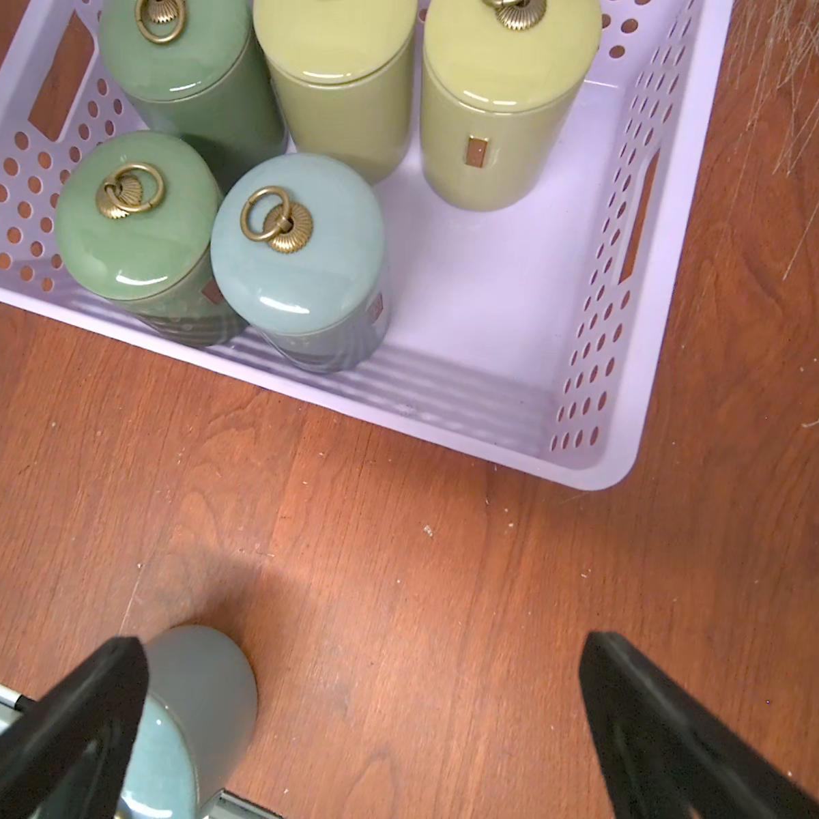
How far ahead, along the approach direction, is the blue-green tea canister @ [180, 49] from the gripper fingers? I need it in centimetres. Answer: 20.4cm
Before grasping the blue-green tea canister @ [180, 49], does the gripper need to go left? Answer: Yes
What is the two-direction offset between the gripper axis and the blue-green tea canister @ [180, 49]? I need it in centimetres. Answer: Left: 9.3cm and up: 13.1cm
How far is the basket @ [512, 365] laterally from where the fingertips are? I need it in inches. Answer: Right: 3.2in
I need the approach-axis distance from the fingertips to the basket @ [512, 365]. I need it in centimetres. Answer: 19.0cm
